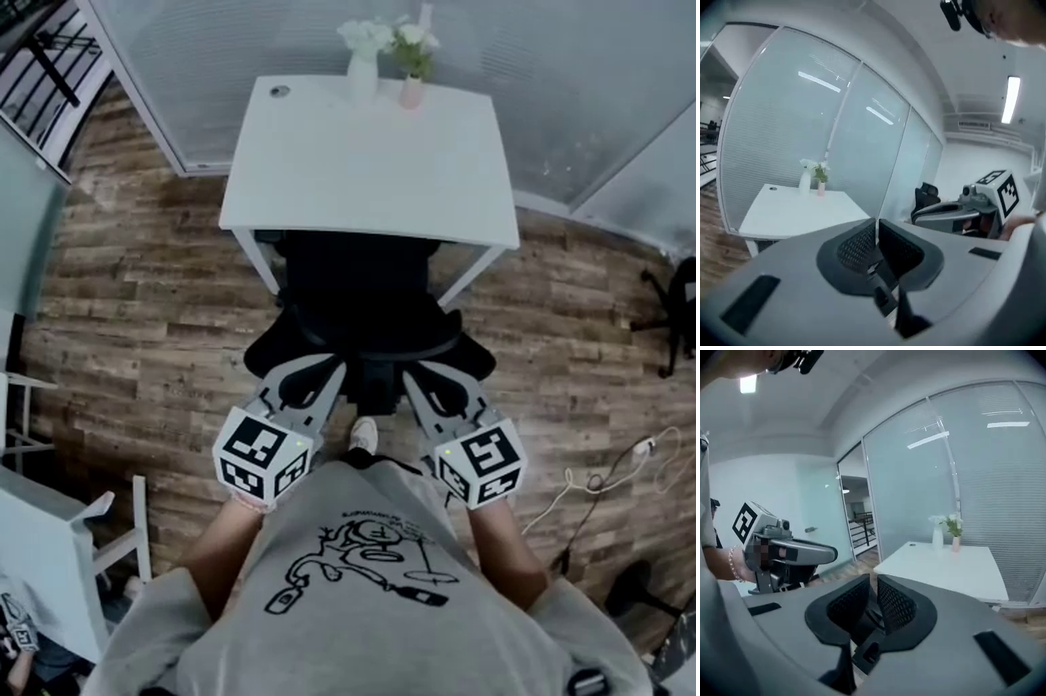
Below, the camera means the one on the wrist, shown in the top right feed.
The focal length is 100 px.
Operator: How far back from the lens is the vases located at (804, 182)?
Robot: roughly 73.2 centimeters
Operator: the depth at the surface at (897, 145)?
Robot: roughly 151.6 centimeters
Operator: Can you estimate how far the vases located at (804, 182) is from the surface at (948, 206)?
Robot: roughly 89.0 centimeters
Operator: Estimate the true distance between the surface at (885, 109) and the surface at (897, 145).
Robot: roughly 55.7 centimeters
Operator: Give me the depth of the surface at (857, 114).
Robot: roughly 103.1 centimeters
Operator: Let me know the depth of the surface at (948, 206).
Robot: roughly 16.3 centimeters
Operator: Would you say the surface at (885, 109) is behind the surface at (950, 191), depth-wise, from the camera's view?
Robot: no
Operator: At what distance from the camera does the surface at (893, 161) appear?
Robot: roughly 153.9 centimeters
